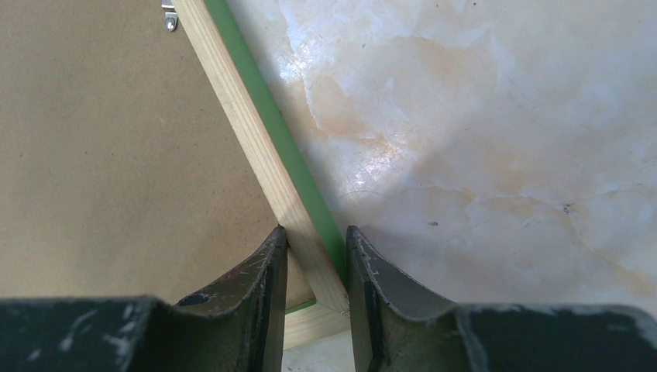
**Question:** depth of the surface at [391, 33]
Measure in m.
**Answer:** 0.132 m

**Question:** Using depth, how far is the surface at [219, 37] from the surface at [617, 97] (m)?
**Answer:** 0.152 m

**Question:** Where along the depth axis is the surface at [107, 225], counting from the camera (m)?
**Answer:** 0.196 m

**Question:** Quick sanity check: the surface at [540, 185] more than 0.05 m out from the camera?
**Answer:** yes

**Question:** Does the surface at [617, 97] appear deeper in the image than the surface at [219, 37]?
**Answer:** no

**Question:** How far away from the viewer does the surface at [371, 259] sit (m)?
**Answer:** 0.104 m

**Question:** please estimate depth for the surface at [318, 235]
Measure in m.
**Answer:** 0.141 m

